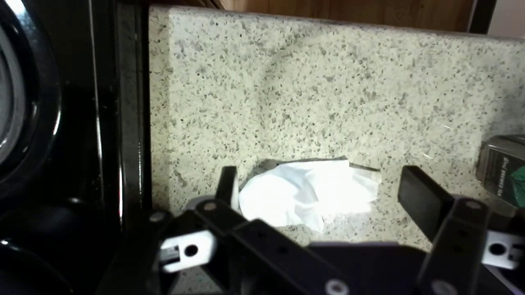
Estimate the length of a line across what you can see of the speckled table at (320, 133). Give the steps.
Real size ≈ 35.1 cm
Opposite edges: (151, 117), (479, 148)
Size in the image = √((479 - 151)² + (148 - 117)²) = 329 px
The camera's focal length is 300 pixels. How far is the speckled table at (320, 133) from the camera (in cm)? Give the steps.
Distance = focal length × real size / size in the image = 300 × 35.1 / 329 = 32.0 cm
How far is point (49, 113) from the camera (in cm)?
24.8
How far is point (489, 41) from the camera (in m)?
0.30
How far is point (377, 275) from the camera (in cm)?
8.3
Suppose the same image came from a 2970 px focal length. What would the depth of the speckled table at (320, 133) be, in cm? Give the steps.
Distance = focal length × real size / size in the image = 2970 × 35.1 / 329 = 316.9 cm
